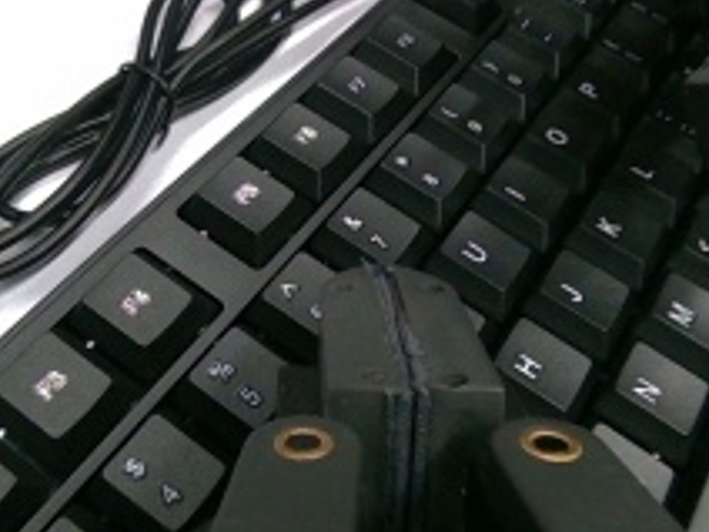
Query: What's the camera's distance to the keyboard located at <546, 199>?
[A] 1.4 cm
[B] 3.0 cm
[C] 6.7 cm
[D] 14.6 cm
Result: D
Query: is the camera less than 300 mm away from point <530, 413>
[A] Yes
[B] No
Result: A
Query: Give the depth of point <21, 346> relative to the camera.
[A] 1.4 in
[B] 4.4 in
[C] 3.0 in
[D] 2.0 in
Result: B
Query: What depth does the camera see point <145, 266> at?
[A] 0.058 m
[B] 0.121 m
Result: B
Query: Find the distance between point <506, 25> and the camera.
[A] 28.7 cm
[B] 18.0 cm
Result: B
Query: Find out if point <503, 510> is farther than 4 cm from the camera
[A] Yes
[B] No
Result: A
